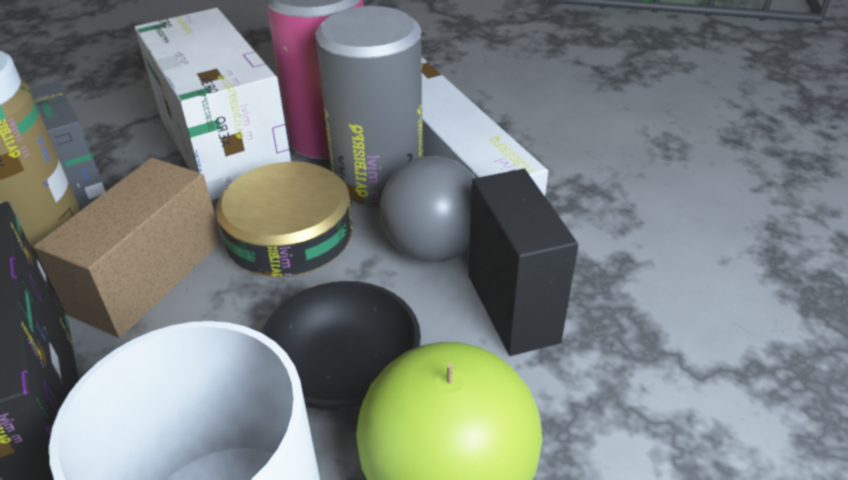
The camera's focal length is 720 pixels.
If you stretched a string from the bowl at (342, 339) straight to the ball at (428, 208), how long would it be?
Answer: 9.0 cm
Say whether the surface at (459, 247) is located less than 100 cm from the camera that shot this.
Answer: Yes
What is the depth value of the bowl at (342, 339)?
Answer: 41.5 cm
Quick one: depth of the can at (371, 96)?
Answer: 44.8 cm
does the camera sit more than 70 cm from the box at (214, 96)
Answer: No
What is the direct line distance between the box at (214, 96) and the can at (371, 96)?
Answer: 10.7 cm
